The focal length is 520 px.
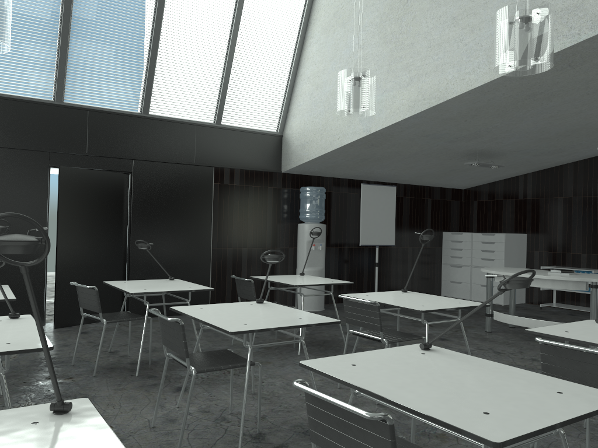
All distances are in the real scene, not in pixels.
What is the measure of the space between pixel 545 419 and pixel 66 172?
18.2 ft

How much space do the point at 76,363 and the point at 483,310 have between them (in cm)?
582

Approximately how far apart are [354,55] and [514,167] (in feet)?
11.6

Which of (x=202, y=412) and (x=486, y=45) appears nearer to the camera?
(x=202, y=412)

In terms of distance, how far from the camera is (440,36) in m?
5.19

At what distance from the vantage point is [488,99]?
16.8 feet

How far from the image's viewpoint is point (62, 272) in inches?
227

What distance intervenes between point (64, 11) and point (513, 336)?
6.17 meters

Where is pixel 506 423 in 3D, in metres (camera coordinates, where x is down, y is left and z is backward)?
(0.55, -0.57, -1.43)

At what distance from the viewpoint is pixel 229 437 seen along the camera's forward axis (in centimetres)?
292

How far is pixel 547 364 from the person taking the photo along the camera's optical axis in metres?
2.41

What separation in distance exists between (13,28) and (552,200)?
783cm

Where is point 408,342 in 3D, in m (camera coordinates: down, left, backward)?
(1.25, -1.15, -5.44)

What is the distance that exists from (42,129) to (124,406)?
3778mm

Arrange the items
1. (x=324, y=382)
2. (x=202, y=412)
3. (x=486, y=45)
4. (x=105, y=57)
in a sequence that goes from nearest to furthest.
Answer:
(x=202, y=412) < (x=324, y=382) < (x=486, y=45) < (x=105, y=57)

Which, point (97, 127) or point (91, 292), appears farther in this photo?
point (97, 127)

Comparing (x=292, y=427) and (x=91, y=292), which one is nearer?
(x=292, y=427)

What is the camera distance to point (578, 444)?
292cm

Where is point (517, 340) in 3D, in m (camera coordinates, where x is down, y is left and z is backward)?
(1.28, -2.39, -5.68)

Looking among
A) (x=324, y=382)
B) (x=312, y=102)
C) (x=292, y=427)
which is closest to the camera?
(x=292, y=427)

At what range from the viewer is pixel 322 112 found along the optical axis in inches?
267

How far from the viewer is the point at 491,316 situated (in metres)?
6.07

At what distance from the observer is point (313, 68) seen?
7.03m
